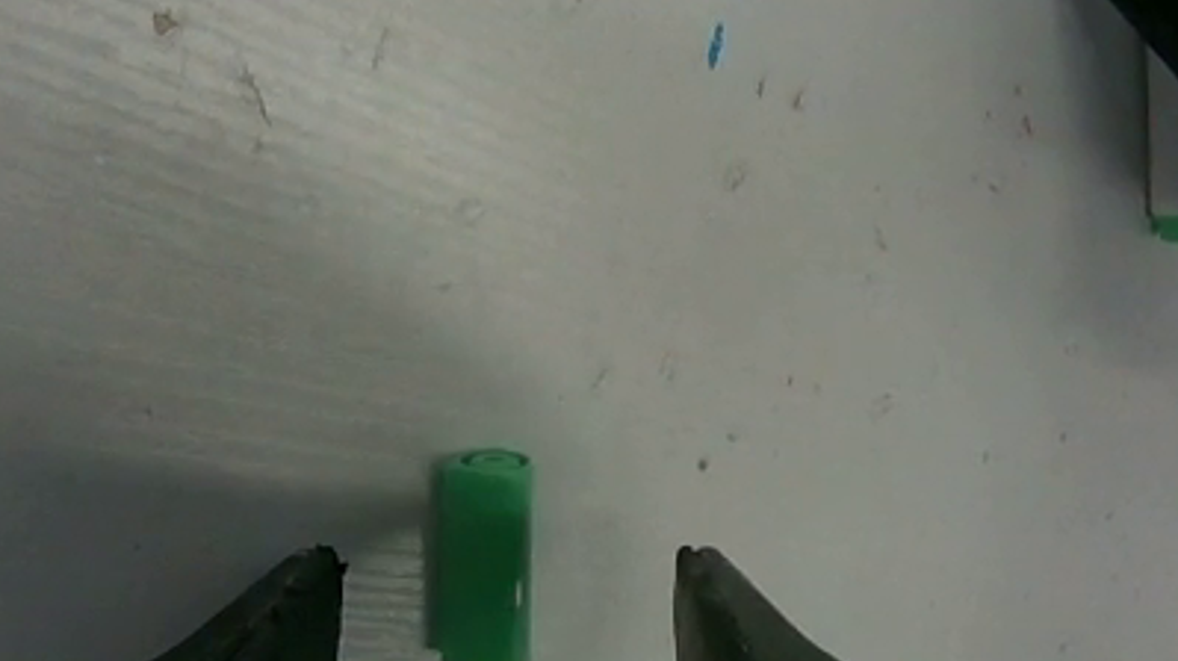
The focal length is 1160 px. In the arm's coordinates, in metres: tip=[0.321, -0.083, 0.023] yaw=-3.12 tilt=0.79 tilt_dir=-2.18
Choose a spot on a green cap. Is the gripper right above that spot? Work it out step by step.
Green cap: pixel (485, 562)
Going straight down, the gripper lands at: (493, 548)
Gap right in the picture ≈ -0.001 m
Gap up in the picture ≈ -0.002 m
Picture right, in the arm's axes = (cos(yaw), sin(yaw)) = (cos(-3.12), sin(-3.12)) = (-1.000, -0.022)
Picture up, in the arm's axes = (-sin(yaw), cos(yaw)) = (0.022, -1.000)
Move = gap right × picture right + gap up × picture up = -0.001 × (-1.000, -0.022) + (-0.002) × (0.022, -1.000) = (0.001, 0.002) m
New position = tip + move = (0.321, -0.083) + (0.001, 0.002) = (0.322, -0.081) m
Distance to move = √(0.001² + 0.002²) = 0.002 m
Lined up (within 0.02 m)? 0.002 < 0.02, so yes
